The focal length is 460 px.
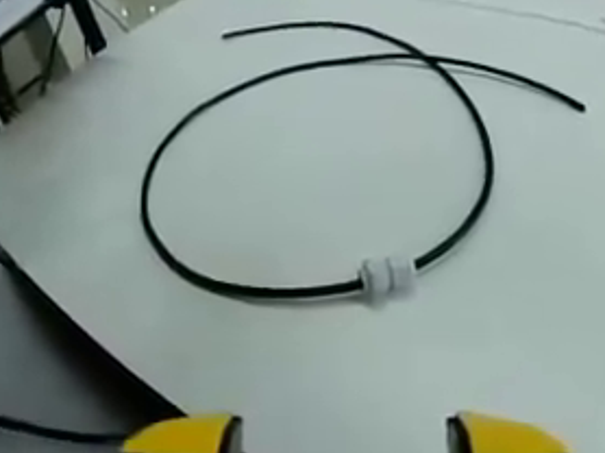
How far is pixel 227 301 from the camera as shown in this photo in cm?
29.1

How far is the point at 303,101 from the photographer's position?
1.404 ft

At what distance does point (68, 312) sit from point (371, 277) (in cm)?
22.3

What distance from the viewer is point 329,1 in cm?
59.9

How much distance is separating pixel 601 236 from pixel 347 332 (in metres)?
0.18

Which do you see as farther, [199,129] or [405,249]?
[199,129]

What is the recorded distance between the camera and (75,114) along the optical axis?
530 millimetres

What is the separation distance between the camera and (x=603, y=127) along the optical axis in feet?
1.07

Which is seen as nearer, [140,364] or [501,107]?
[140,364]

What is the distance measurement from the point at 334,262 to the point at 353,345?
0.06 metres

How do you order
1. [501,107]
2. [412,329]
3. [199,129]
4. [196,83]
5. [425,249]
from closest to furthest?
1. [412,329]
2. [425,249]
3. [501,107]
4. [199,129]
5. [196,83]

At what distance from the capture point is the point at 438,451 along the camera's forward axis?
201 millimetres

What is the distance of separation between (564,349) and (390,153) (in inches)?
7.87

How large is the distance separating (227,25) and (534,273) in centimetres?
54.0

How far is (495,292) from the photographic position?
0.25 metres

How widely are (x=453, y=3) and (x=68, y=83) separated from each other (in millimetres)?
566

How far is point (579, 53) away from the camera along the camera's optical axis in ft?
1.34

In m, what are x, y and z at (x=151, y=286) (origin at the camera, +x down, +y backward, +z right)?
(0.042, -0.312, -0.108)

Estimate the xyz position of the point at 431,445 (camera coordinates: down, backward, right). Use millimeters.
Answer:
(110, -204, 62)

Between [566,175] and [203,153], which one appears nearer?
[566,175]

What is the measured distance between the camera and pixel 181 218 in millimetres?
353

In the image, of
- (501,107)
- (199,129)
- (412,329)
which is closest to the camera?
(412,329)

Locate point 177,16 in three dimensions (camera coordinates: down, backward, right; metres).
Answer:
(-0.348, -0.693, -0.216)
